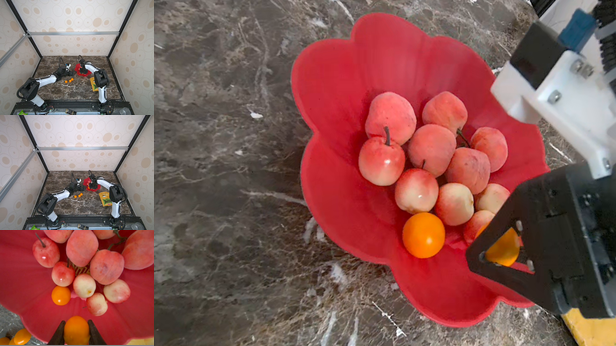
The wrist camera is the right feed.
Roughly how much farther back than pixel <316, 211> is the fruit bowl at <349, 60>? I need it in cm.
7.5
Let me know the depth of pixel <389, 210>. I need it in cm.
25.6
If you measured straight from pixel <565, 130> to the fruit bowl at <349, 60> with a ruler, what would you get? I need it in cm.
16.9
How far is pixel <277, 324> from where the picture was taken? I need it in cm.
19.4
Pixel <428, 44> or pixel <565, 130>: which one is farther away from the camera?
pixel <428, 44>
